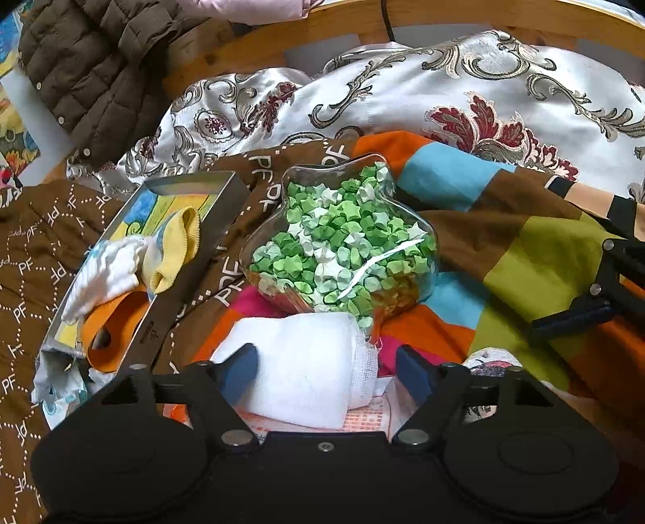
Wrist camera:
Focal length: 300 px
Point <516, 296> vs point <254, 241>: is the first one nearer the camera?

Yep

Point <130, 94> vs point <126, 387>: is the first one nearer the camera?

Nope

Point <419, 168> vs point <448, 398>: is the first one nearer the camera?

Nope

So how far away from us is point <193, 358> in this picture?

Looks like 235 mm.

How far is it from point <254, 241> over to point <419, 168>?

That's roughly 140 mm.

